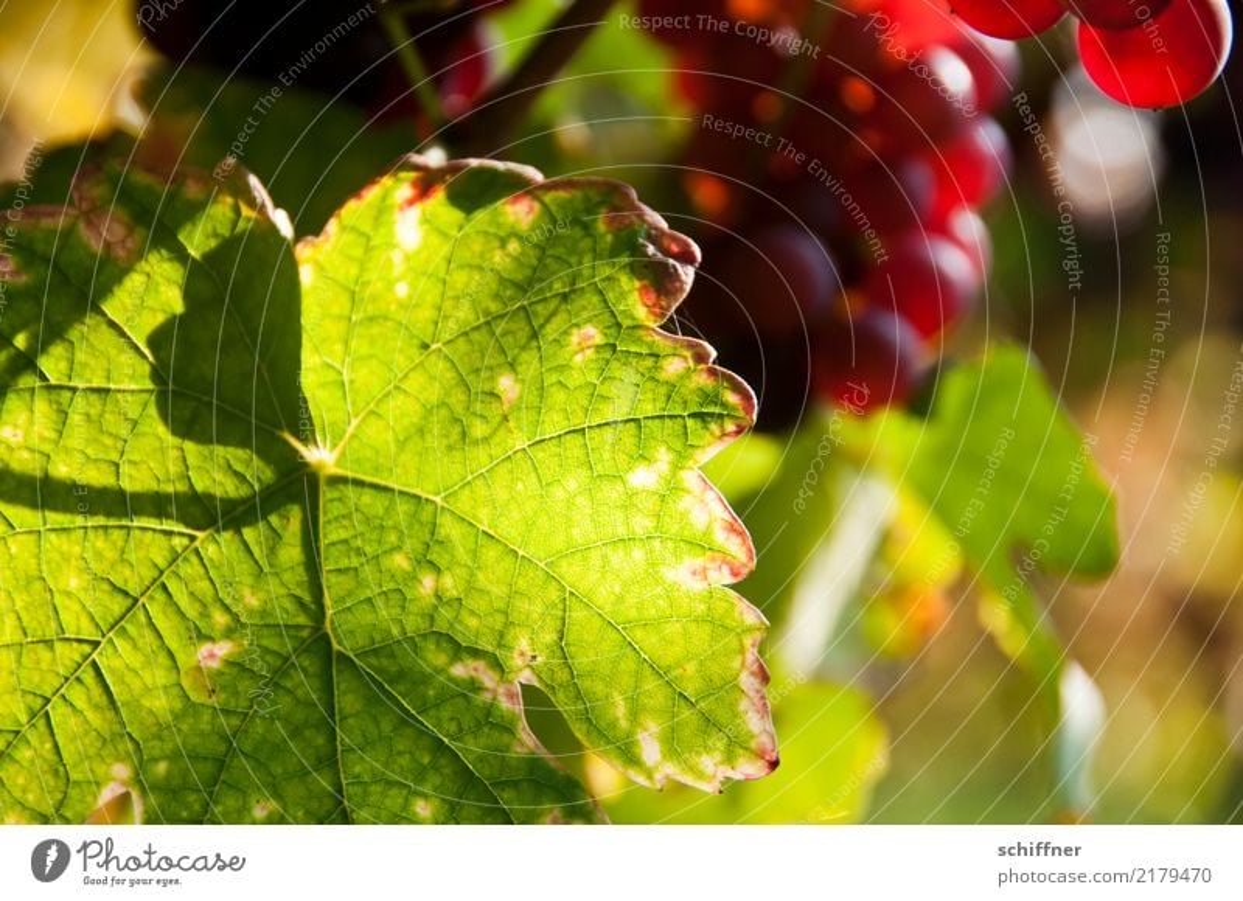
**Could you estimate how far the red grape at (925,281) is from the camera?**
approx. 27.8 cm

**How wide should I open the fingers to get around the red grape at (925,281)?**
approx. 1.6 cm

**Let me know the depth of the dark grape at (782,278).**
approx. 26.5 cm

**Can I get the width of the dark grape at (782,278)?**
approx. 1.6 cm

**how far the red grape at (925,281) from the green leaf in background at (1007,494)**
approx. 4.1 cm

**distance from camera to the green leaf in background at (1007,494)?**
approx. 29.9 cm

